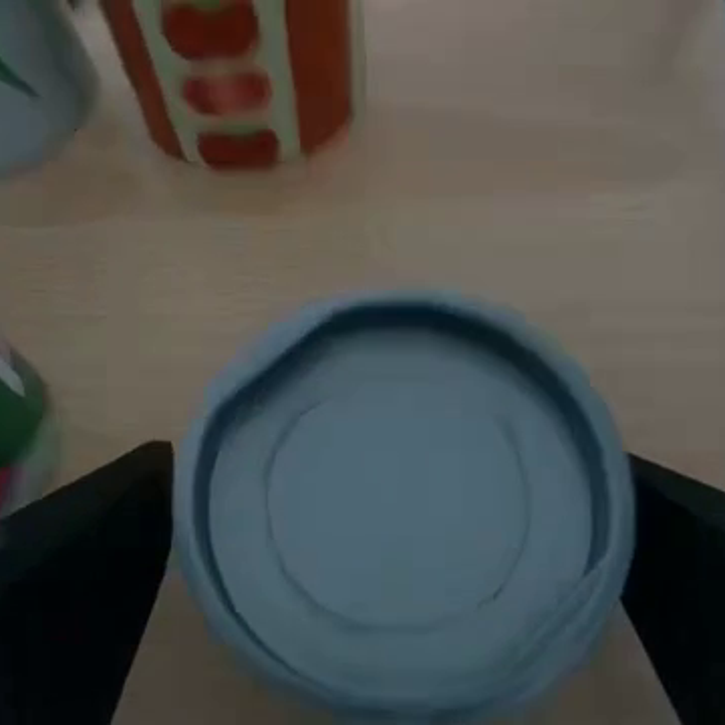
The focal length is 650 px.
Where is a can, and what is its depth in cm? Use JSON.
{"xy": [397, 500], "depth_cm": 9.4}
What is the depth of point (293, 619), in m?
0.087
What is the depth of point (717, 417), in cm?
12.9
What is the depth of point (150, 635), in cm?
11.6
